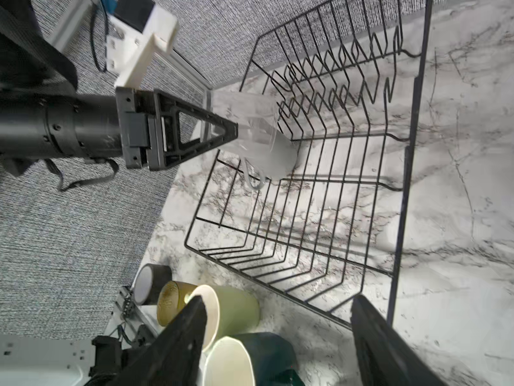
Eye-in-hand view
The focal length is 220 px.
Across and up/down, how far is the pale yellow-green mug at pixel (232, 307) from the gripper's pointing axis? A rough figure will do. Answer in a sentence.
To line the gripper up with the pale yellow-green mug at pixel (232, 307) in its own frame, it should move 70 millimetres left and 214 millimetres down.
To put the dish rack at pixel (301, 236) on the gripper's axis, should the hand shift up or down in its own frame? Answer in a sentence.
To aim directly at the dish rack at pixel (301, 236), the end effector must shift, in its own frame, down.
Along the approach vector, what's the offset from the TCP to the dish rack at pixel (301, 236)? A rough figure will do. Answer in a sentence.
Depth-wise, along the approach, the dish rack at pixel (301, 236) lies in front of the fingers by 247 millimetres.
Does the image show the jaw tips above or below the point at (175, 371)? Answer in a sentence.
In the image, the jaw tips are above the point at (175, 371).
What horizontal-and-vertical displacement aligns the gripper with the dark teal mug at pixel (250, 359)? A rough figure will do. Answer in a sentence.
Lining the jaws up with the dark teal mug at pixel (250, 359) requires a translation of 32 millimetres left and 184 millimetres down.
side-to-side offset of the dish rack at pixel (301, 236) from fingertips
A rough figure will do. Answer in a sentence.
The left-right offset of the dish rack at pixel (301, 236) with respect to the end effector is 40 millimetres right.
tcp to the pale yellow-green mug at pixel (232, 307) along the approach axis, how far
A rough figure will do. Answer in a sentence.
The forward offset of the pale yellow-green mug at pixel (232, 307) from the gripper's fingertips along the approach axis is 156 millimetres.
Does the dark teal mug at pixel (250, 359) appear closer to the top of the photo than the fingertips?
No.
